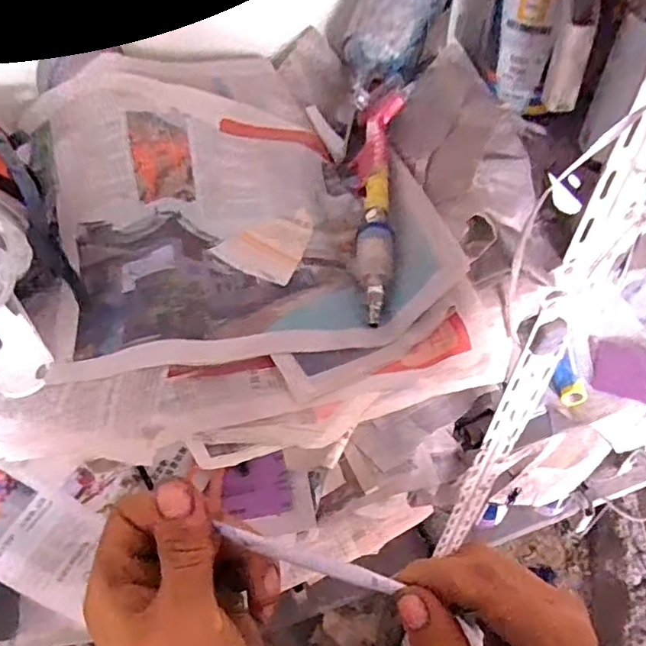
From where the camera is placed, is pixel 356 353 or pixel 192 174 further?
pixel 192 174

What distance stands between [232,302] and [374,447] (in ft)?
1.509

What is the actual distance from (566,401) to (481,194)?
602 mm

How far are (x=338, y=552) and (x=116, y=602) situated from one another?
2.562 ft

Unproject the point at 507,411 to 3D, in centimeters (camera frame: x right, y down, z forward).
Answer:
(27.8, 13.8, 85.3)

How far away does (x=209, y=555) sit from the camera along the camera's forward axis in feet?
0.728

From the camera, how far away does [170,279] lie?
0.505m

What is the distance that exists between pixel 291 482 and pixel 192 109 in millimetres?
536

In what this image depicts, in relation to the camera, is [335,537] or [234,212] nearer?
[234,212]

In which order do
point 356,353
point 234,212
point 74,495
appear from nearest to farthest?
point 356,353 → point 234,212 → point 74,495

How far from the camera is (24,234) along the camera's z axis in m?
0.512

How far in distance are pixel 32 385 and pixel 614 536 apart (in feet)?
4.825

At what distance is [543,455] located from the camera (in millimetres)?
1050

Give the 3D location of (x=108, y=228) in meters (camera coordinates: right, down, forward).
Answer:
(-0.196, -0.079, 0.566)

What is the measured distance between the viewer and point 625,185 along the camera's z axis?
0.578 metres

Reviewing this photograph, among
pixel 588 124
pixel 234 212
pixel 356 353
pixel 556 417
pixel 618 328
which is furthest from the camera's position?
pixel 618 328

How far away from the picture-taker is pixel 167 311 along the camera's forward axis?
19.63 inches

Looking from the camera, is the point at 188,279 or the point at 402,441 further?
the point at 402,441

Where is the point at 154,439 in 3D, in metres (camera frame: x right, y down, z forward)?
(-0.138, 0.098, 0.465)

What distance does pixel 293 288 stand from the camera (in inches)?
21.42

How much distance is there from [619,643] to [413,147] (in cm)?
127.7

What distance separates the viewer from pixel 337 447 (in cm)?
87.4

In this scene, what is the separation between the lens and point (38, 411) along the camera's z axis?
0.463 m
